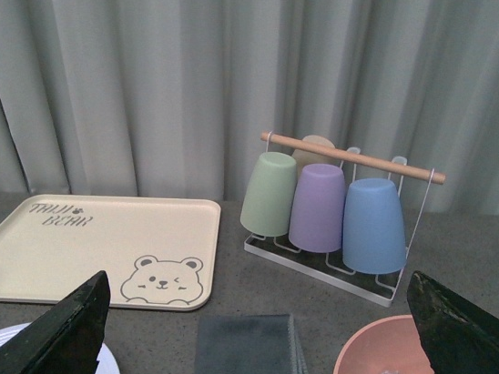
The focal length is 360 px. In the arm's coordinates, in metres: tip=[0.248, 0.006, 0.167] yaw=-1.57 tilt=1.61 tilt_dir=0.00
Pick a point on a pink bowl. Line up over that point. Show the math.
Pink bowl: at (383, 345)
Going straight down, the gripper lands: below the image
Error right in the image ≈ 0.147 m
Error up in the image ≈ 0.168 m
Image right, in the arm's axes = (cos(yaw), sin(yaw)) = (cos(-1.57), sin(-1.57)) = (0.001, -1.000)
Image up, in the arm's axes = (-sin(yaw), cos(yaw)) = (1.000, 0.001)
Move = error right * image right + error up * image up = 0.147 * (0.001, -1.000) + 0.168 * (1.000, 0.001) = (0.168, -0.147) m
Target = tip + move = (0.248, 0.006) + (0.168, -0.147) = (0.416, -0.141) m
Length of the move = sqrt(0.168^2 + (-0.147)^2) = 0.223 m
Lined up already (within 0.02 m)? 0.223 >= 0.02, so no
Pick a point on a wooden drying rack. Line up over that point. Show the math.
Wooden drying rack: at (420, 174)
Going straight down, the gripper lands: below the image
Error right in the image ≈ 0.236 m
Error up in the image ≈ 0.332 m
Image right, in the arm's axes = (cos(yaw), sin(yaw)) = (cos(-1.57), sin(-1.57)) = (0.001, -1.000)
Image up, in the arm's axes = (-sin(yaw), cos(yaw)) = (1.000, 0.001)
Move = error right * image right + error up * image up = 0.236 * (0.001, -1.000) + 0.332 * (1.000, 0.001) = (0.332, -0.236) m
Target = tip + move = (0.248, 0.006) + (0.332, -0.236) = (0.580, -0.230) m
Length of the move = sqrt(0.332^2 + (-0.236)^2) = 0.407 m
Lined up already (within 0.02 m)? 0.407 >= 0.02, so no
